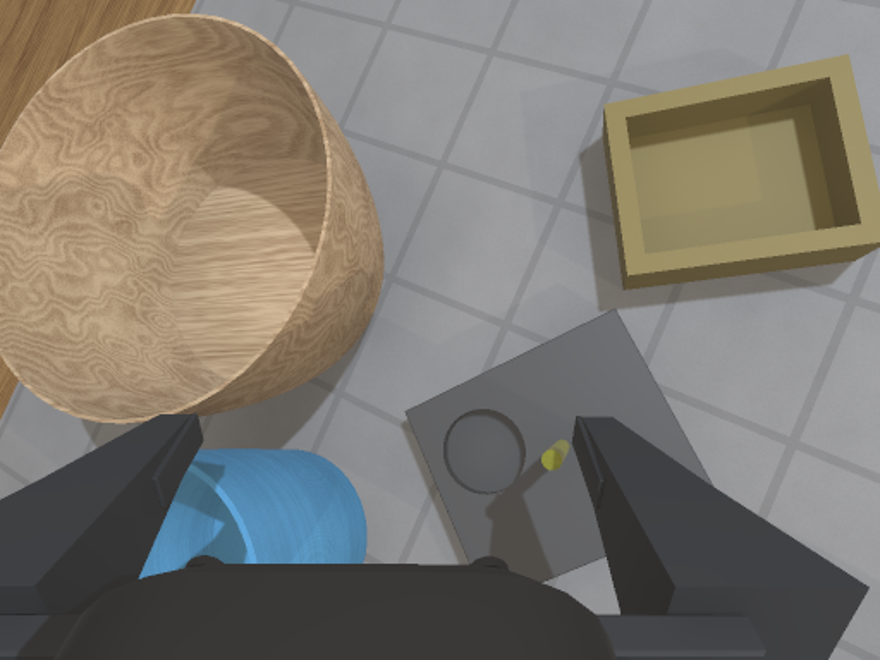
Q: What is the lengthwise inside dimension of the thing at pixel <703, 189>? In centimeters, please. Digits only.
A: 6
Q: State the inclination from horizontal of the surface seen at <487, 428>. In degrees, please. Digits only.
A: 0
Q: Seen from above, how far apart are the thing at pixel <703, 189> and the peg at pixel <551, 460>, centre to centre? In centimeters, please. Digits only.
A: 11
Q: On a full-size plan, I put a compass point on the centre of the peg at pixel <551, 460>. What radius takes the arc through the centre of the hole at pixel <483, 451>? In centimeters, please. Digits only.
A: 3
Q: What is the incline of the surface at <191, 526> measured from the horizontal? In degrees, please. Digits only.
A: 86
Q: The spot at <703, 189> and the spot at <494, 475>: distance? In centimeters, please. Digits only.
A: 13
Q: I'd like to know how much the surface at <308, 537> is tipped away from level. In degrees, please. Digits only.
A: 87
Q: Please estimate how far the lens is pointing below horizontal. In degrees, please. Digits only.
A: 73
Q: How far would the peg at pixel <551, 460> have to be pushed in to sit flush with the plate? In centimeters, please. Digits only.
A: 6
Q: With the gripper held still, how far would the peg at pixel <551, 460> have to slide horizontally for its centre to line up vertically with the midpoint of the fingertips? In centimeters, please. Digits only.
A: 4
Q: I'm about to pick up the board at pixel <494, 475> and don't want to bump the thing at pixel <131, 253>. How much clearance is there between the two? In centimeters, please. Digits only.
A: 3
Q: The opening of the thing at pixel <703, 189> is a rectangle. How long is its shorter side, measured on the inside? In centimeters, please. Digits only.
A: 5
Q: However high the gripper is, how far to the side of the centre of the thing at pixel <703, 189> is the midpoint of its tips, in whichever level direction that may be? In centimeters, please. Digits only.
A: 13
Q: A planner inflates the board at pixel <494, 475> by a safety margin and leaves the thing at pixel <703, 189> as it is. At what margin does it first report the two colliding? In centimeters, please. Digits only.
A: 1
